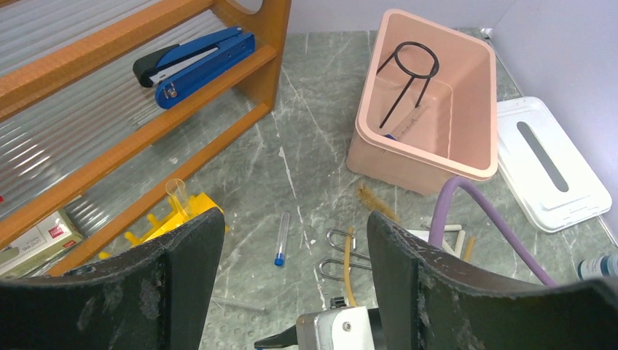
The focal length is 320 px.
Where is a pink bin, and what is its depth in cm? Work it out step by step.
Location: (443, 130)
Edge pixels: (414, 190), (454, 31)
Size in the image = sqrt((454 - 414)**2 + (190 - 31)**2) = 164 px
Real size ~ 29.5 cm
Distance = focal length * real size / size in the image = 320 * 29.5 / 164 = 57.6 cm
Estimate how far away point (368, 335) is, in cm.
20.7
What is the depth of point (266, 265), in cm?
47.2
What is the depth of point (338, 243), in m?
0.506
